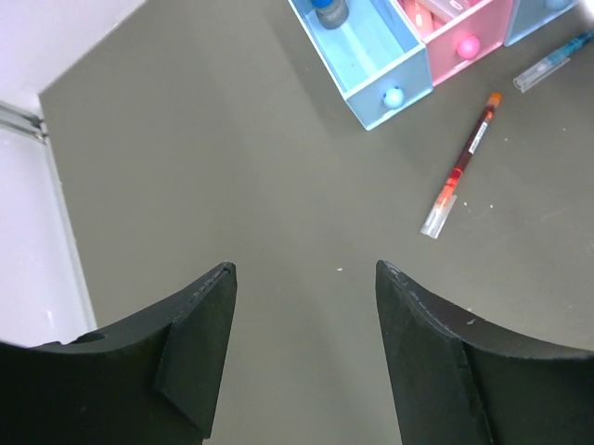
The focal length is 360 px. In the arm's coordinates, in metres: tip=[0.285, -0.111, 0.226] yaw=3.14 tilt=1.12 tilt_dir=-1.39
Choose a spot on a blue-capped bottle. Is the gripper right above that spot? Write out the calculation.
Blue-capped bottle: at (329, 20)
Spot straight below the gripper: (386, 289)
Gap right in the picture ≈ -0.039 m
Gap up in the picture ≈ 0.282 m
Picture right, in the arm's axes = (cos(yaw), sin(yaw)) = (cos(3.14), sin(3.14)) = (-1.000, 0.002)
Picture up, in the arm's axes = (-sin(yaw), cos(yaw)) = (-0.002, -1.000)
Move = gap right * picture right + gap up * picture up = -0.039 * (-1.000, 0.002) + 0.282 * (-0.002, -1.000) = (0.038, -0.282) m
Target = tip + move = (0.285, -0.111) + (0.038, -0.282) = (0.323, -0.393) m
Distance to move = sqrt(0.038^2 + (-0.282)^2) = 0.285 m
Lined up (within 0.02 m)? 0.285 >= 0.02, so no
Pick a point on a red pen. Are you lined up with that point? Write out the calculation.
Red pen: at (432, 227)
Spot straight below the gripper: (386, 289)
Gap right in the picture ≈ 0.045 m
Gap up in the picture ≈ 0.055 m
Picture right, in the arm's axes = (cos(yaw), sin(yaw)) = (cos(3.14), sin(3.14)) = (-1.000, 0.002)
Picture up, in the arm's axes = (-sin(yaw), cos(yaw)) = (-0.002, -1.000)
Move = gap right * picture right + gap up * picture up = 0.045 * (-1.000, 0.002) + 0.055 * (-0.002, -1.000) = (-0.045, -0.055) m
Target = tip + move = (0.285, -0.111) + (-0.045, -0.055) = (0.240, -0.166) m
Distance to move = sqrt((-0.045)^2 + (-0.055)^2) = 0.071 m
Lined up (within 0.02 m)? 0.071 >= 0.02, so no
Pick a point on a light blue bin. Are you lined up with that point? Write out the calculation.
Light blue bin: at (374, 56)
Spot straight below the gripper: (386, 289)
Gap right in the picture ≈ 0.004 m
Gap up in the picture ≈ 0.238 m
Picture right, in the arm's axes = (cos(yaw), sin(yaw)) = (cos(3.14), sin(3.14)) = (-1.000, 0.002)
Picture up, in the arm's axes = (-sin(yaw), cos(yaw)) = (-0.002, -1.000)
Move = gap right * picture right + gap up * picture up = 0.004 * (-1.000, 0.002) + 0.238 * (-0.002, -1.000) = (-0.004, -0.238) m
Target = tip + move = (0.285, -0.111) + (-0.004, -0.238) = (0.281, -0.349) m
Distance to move = sqrt((-0.004)^2 + (-0.238)^2) = 0.238 m
Lined up (within 0.02 m)? 0.238 >= 0.02, so no
